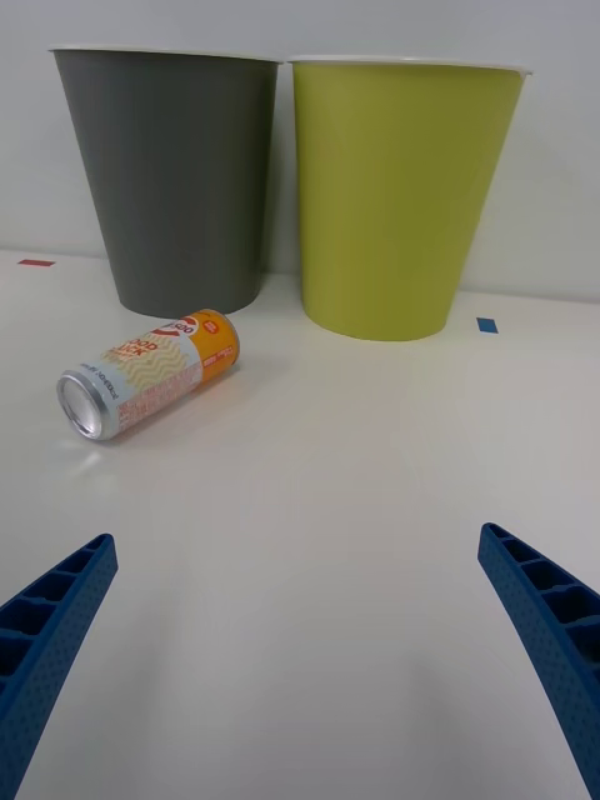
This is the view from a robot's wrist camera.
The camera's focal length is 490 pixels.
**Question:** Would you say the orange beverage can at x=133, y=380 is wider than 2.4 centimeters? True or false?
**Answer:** true

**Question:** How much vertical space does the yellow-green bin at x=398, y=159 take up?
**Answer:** ~22.6 centimeters

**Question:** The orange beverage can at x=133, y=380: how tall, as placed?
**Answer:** ~5.3 centimeters

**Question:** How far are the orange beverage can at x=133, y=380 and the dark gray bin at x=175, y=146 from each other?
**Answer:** ~22.3 centimeters

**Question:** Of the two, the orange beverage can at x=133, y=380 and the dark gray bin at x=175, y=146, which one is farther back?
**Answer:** the dark gray bin

